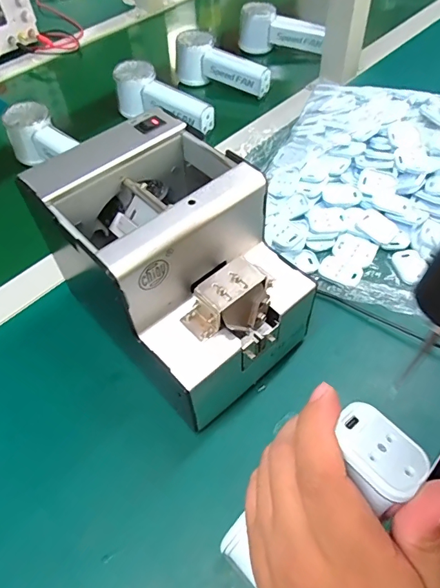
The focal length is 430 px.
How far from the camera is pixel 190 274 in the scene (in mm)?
318

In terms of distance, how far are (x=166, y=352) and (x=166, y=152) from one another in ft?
0.510

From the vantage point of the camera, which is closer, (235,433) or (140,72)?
(235,433)

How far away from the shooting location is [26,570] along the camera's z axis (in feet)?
0.950

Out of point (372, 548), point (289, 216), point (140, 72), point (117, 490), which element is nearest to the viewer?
point (372, 548)

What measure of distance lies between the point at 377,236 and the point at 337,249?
0.141 feet

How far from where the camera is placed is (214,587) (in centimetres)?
27.1

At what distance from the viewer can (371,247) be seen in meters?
0.432

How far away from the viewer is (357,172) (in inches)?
18.83

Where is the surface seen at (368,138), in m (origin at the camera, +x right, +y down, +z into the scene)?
(0.172, -0.180, 0.501)

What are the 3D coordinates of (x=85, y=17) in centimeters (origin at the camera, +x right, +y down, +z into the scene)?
(-29.8, -61.0, 95.7)

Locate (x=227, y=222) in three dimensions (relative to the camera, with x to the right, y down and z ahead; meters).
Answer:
(0.006, -0.055, 0.332)

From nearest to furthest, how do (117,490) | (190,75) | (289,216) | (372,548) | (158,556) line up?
(372,548), (158,556), (117,490), (289,216), (190,75)

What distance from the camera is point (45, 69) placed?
83.4cm

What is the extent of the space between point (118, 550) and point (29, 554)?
63 mm

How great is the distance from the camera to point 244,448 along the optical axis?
0.325 meters

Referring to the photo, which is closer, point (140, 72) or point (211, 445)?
point (211, 445)

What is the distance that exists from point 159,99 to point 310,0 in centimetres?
86.5

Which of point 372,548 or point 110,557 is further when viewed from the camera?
point 110,557

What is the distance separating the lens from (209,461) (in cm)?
31.9

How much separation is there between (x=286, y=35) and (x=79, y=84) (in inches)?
17.14

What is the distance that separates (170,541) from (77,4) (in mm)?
1075

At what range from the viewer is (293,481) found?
17.4 centimetres
